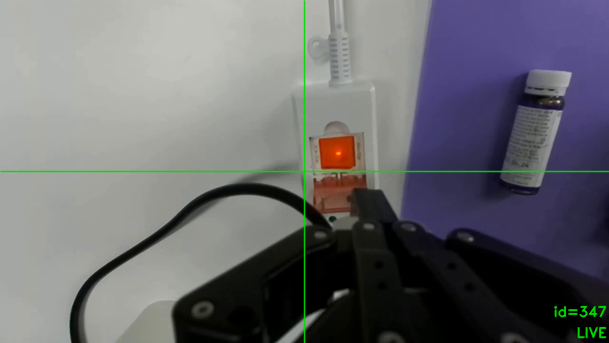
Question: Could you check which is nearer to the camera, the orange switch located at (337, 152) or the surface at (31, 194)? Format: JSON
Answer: {"value": "orange switch located at (337, 152)"}

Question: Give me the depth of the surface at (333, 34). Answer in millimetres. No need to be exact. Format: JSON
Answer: {"value_mm": 206}

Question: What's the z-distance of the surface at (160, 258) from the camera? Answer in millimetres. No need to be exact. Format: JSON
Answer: {"value_mm": 291}

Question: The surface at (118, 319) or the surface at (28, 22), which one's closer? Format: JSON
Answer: {"value": "surface at (28, 22)"}

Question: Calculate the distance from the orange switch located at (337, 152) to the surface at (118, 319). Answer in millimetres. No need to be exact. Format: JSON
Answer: {"value_mm": 260}

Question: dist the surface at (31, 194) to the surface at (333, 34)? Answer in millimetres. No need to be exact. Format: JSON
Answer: {"value_mm": 263}

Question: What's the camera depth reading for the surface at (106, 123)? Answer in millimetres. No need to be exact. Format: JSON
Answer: {"value_mm": 254}

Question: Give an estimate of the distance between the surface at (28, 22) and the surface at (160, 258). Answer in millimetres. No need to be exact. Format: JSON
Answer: {"value_mm": 192}

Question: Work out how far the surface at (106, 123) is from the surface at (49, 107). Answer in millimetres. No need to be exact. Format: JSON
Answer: {"value_mm": 42}

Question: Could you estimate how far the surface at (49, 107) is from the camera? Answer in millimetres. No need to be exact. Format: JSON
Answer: {"value_mm": 252}

